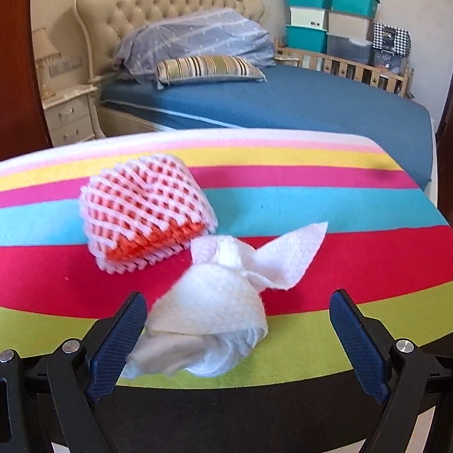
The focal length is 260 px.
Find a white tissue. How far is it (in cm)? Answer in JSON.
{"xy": [210, 320], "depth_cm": 10.3}
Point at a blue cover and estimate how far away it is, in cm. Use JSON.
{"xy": [297, 98], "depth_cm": 98.6}
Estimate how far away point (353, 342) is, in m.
0.084
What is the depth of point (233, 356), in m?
0.108
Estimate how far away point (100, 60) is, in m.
1.335
